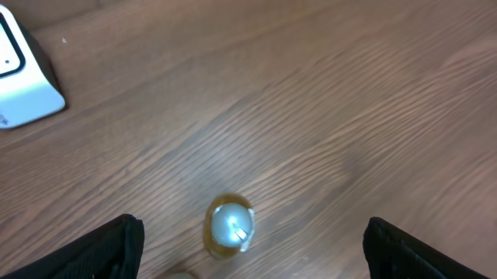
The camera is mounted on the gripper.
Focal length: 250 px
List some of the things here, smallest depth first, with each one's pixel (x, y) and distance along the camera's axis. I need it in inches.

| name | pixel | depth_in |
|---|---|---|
| silver metal ball | [232, 224] | 7.2 |
| white electronic device | [29, 91] | 12.0 |

